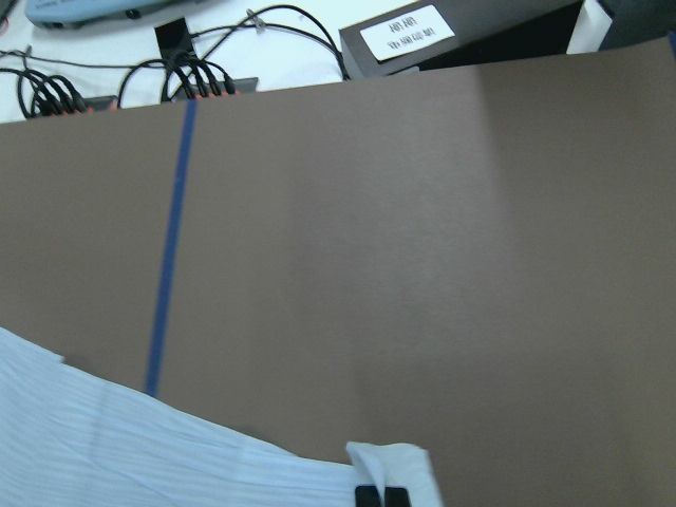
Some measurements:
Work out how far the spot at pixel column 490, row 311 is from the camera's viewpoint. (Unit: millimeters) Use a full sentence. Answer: From the viewpoint of this photo, the spot at pixel column 490, row 311 is 317 mm away.
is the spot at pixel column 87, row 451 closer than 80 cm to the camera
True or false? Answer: true
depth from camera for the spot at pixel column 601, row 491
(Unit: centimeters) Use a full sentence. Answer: In this image, the depth of the spot at pixel column 601, row 491 is roughly 26.5 cm.
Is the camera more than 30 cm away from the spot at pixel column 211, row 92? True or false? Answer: true
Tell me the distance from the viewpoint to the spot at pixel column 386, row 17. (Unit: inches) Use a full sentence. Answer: The camera sees the spot at pixel column 386, row 17 at a depth of 19.6 in.
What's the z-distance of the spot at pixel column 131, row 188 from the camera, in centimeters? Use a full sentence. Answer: The camera is separated from the spot at pixel column 131, row 188 by 40.2 cm.
